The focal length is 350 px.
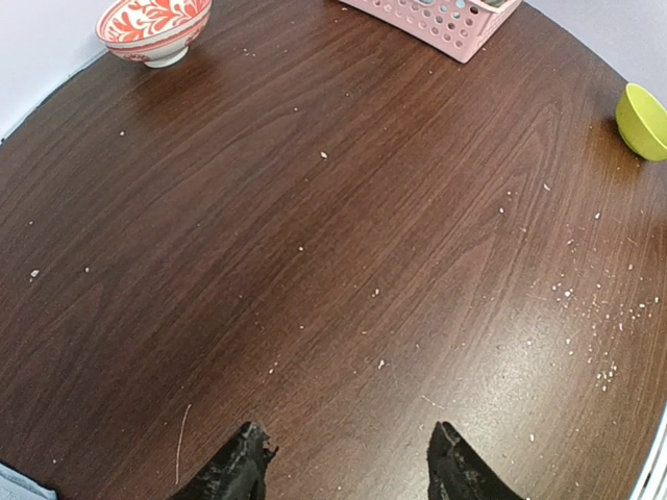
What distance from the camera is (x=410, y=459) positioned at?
0.198 meters

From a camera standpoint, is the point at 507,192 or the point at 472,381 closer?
the point at 472,381

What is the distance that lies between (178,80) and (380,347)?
291 mm

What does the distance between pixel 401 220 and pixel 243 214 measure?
114 millimetres

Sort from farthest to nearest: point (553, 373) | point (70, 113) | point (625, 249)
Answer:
point (625, 249)
point (70, 113)
point (553, 373)

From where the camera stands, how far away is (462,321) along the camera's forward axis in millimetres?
233

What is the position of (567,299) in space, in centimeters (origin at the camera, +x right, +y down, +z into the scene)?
(18.7, 3.2, 25.0)

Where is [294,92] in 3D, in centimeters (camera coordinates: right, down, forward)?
(-4.2, -14.8, 28.2)

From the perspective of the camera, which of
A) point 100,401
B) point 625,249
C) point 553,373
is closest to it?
point 100,401

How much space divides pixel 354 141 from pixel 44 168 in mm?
282

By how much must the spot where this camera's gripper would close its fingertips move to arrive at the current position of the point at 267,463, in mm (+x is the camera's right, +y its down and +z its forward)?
(-47, 71, 94)

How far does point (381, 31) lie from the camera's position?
329 millimetres

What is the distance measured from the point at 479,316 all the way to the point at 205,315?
188mm

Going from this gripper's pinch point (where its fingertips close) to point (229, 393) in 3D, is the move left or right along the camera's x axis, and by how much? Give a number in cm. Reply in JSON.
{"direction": "left", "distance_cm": 7.1}

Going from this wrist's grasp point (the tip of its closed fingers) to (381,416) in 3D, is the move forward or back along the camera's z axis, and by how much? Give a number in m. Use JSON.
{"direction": "forward", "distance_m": 0.113}

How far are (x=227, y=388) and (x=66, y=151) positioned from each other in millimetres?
253

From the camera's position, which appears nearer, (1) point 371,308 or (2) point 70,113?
(1) point 371,308

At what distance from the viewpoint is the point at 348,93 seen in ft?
0.946

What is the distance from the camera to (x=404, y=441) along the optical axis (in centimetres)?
20.2

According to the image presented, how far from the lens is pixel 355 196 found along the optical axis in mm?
254

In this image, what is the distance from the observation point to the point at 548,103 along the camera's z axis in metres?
0.331

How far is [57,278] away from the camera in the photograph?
0.203 metres

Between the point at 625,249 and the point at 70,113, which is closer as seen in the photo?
the point at 70,113

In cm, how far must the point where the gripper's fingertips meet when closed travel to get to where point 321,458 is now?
12.2

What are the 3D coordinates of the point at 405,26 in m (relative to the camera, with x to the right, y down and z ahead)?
(0.069, -0.256, 0.322)

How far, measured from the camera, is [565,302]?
0.817 ft

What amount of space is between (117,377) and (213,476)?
0.574 ft
